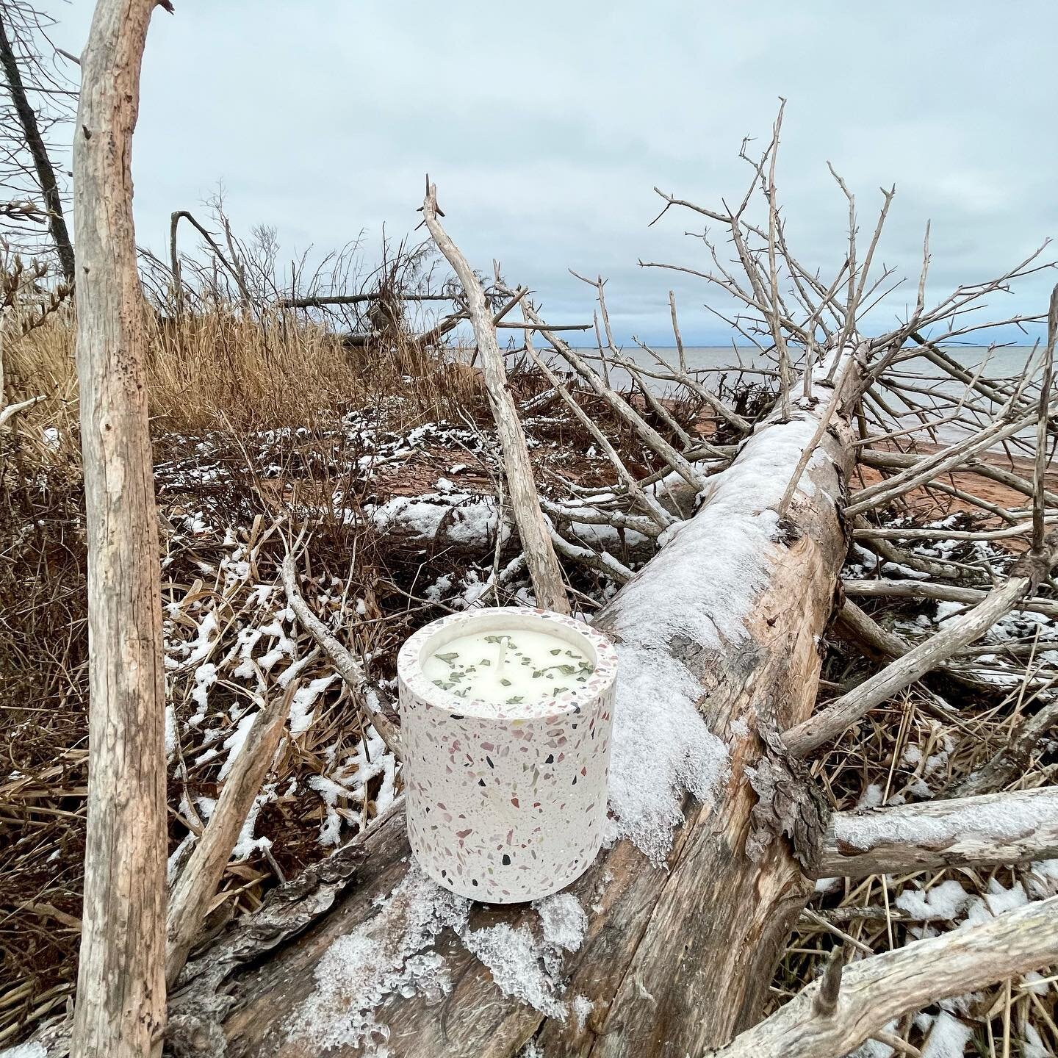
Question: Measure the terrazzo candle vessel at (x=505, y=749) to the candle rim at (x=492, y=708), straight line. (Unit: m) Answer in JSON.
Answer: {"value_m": 0.016}

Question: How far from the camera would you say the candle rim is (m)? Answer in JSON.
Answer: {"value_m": 0.287}

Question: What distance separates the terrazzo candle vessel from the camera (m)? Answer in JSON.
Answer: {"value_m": 0.287}

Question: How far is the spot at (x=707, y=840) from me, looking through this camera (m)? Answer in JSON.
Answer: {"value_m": 0.365}

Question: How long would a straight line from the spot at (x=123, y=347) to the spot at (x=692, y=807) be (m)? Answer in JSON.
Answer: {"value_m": 0.332}

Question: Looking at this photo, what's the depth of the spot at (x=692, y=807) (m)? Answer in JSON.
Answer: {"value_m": 0.369}

